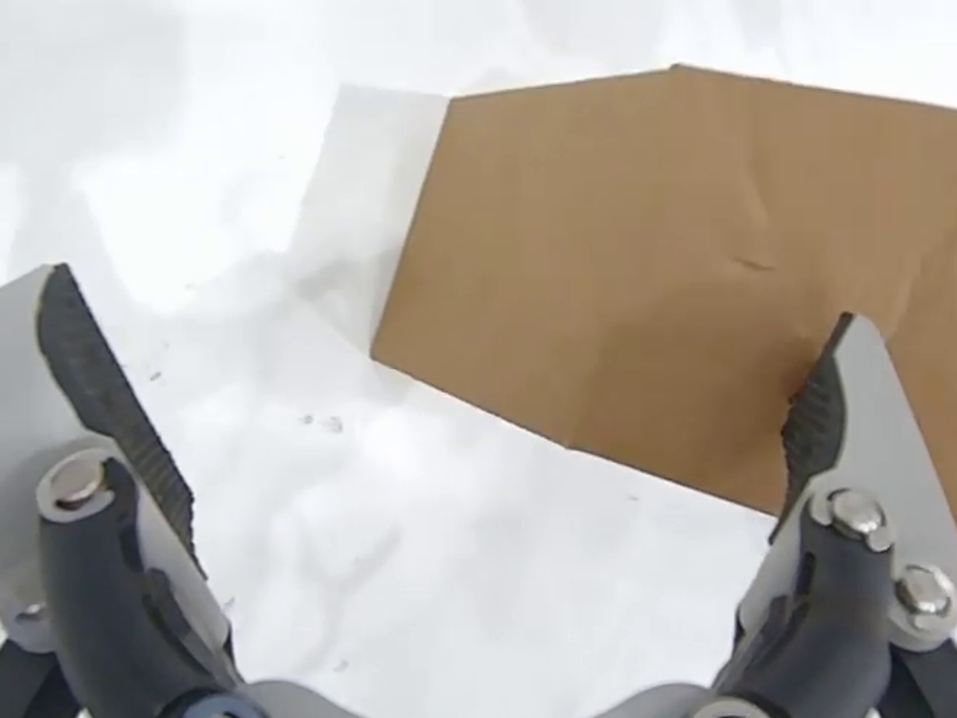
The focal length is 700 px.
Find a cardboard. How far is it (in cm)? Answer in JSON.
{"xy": [626, 267], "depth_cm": 14.0}
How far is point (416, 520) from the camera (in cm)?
21.4
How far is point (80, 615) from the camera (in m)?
0.07
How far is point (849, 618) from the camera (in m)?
0.07
